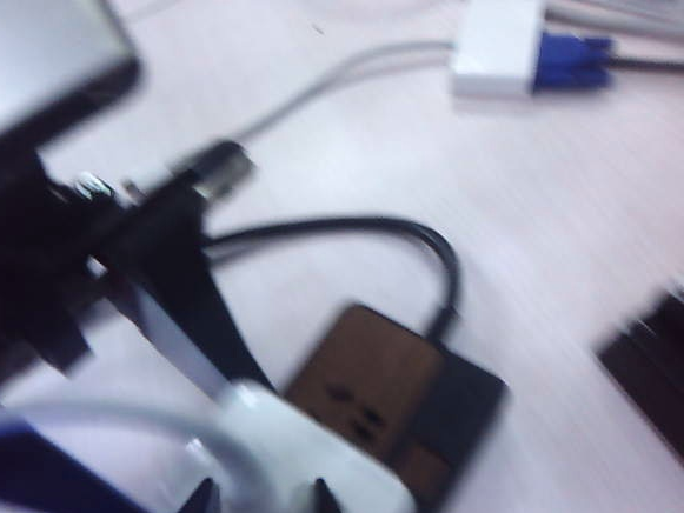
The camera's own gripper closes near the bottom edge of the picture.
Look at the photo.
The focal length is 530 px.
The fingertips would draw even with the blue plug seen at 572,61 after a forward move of 22.3cm.
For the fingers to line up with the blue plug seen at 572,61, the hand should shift 13.2cm to the right.
